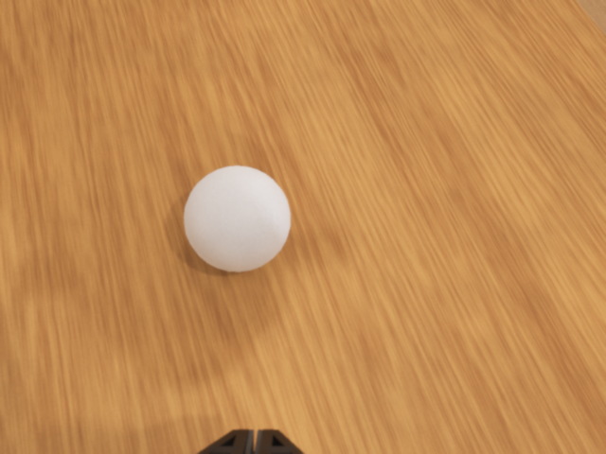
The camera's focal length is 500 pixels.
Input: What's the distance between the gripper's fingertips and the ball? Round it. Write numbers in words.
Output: seven centimetres
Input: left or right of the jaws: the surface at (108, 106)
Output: left
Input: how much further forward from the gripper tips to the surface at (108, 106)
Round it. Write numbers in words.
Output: eleven centimetres
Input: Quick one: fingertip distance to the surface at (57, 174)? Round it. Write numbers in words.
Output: fourteen centimetres
